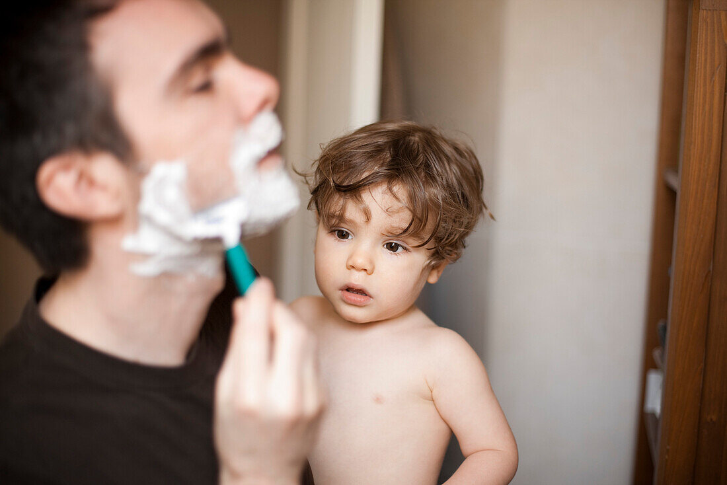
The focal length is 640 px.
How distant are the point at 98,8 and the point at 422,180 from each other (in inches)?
16.7

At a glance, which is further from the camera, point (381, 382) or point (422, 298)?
point (422, 298)

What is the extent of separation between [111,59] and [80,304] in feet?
0.53

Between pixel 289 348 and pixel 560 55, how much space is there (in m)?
0.92

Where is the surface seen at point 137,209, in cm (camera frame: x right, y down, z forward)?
(-15, -2, 41)

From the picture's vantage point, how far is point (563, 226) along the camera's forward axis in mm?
1189

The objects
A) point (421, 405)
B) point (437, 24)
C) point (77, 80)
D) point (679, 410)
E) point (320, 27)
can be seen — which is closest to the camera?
point (77, 80)

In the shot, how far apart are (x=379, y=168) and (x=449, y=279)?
50 centimetres

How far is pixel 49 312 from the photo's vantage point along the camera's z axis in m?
0.43

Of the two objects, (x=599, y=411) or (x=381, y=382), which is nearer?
(x=381, y=382)

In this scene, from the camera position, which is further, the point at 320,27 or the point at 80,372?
the point at 320,27

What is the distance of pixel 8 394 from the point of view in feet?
1.28

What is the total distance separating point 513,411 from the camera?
1.20 m

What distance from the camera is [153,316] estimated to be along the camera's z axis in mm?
441

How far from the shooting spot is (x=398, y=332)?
76 centimetres

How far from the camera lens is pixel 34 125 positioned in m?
0.38

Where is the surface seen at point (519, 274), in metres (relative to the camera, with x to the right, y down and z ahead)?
(0.30, 0.06, 1.22)

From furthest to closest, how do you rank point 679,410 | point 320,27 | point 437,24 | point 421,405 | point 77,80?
point 437,24
point 679,410
point 421,405
point 320,27
point 77,80

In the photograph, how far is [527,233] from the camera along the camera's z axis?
3.94 ft

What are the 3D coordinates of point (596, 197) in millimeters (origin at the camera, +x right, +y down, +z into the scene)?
(426, -82, 1161)

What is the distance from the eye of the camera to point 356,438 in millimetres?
695

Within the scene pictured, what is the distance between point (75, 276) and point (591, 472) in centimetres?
107

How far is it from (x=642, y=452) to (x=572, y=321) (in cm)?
28
